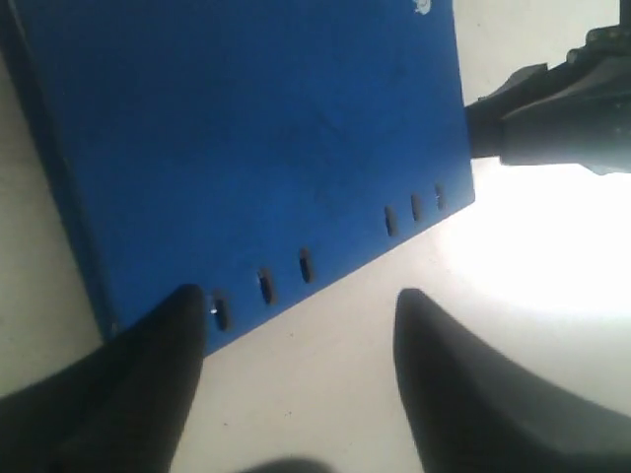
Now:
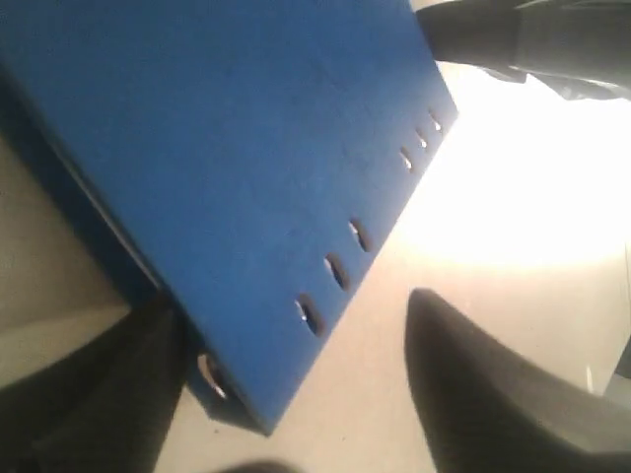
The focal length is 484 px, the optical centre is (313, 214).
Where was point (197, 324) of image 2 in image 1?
moved
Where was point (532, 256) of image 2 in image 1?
[563, 301]
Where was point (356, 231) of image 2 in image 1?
moved
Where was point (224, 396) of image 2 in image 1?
moved
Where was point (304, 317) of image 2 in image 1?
moved
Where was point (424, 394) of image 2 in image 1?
on the gripper
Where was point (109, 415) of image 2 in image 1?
on the gripper
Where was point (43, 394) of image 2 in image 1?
on the gripper
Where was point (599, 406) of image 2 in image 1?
on the gripper
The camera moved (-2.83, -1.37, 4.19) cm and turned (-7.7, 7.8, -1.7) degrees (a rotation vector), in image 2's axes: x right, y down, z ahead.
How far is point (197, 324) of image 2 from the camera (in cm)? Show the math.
Same point in image 1: it moved, so can't triangulate
Estimated depth ≈ 10.7 cm
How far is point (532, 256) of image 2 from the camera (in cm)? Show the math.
Same point in image 1: (563, 301)
Lens distortion: small
Corrected for the turn = (563, 301) rotated by (7.7, -7.8, 1.7) degrees = (480, 238)
Shift in x = 480 - 532 = -52 px
Pixels from centre = 480 - 313 = 167 px
Depth = (focal length × move right - pixels from centre × move ahead) / shift = (484 × (-2.83) - 167 × 4.19) / (-52) = (-1369.72 - 699.73) / (-52) = -2069.45 / (-52) = 39.8 cm
